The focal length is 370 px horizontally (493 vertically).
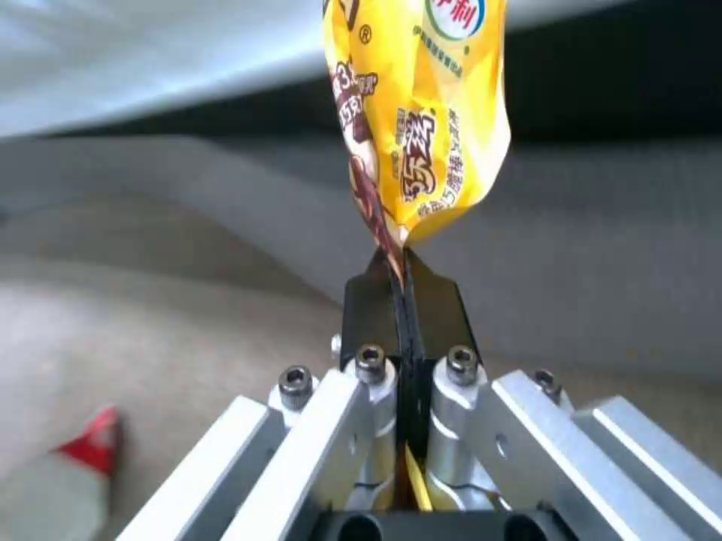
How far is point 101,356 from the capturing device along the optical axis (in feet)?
1.855

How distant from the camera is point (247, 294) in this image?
529 mm

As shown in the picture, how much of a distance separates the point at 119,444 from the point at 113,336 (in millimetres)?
156

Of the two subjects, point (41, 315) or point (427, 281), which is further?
point (41, 315)

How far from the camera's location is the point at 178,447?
0.453m

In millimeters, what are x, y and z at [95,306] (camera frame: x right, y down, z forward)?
(-461, 45, 626)

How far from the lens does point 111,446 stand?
0.479 metres

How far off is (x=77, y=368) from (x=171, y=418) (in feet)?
0.718

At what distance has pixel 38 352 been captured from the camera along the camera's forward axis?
611 mm

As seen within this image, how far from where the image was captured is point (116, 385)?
0.530 metres

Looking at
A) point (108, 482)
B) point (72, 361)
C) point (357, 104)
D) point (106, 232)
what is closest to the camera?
point (357, 104)

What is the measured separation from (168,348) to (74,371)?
17.5 centimetres

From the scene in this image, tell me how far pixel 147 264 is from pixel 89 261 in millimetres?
149

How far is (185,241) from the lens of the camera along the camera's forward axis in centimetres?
64.1

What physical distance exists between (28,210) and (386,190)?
1044 millimetres

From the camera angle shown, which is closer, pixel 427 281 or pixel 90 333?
pixel 427 281

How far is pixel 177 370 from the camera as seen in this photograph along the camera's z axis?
50.9 cm

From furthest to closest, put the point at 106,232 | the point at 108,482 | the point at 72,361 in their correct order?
the point at 106,232 → the point at 72,361 → the point at 108,482

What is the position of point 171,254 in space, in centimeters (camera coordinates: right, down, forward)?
(-33.4, -2.2, 63.3)

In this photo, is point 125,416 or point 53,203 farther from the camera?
point 53,203

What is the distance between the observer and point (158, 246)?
2.149ft

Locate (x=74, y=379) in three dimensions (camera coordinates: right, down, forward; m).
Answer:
(-0.446, 0.124, 0.559)

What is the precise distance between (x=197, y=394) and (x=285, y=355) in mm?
128
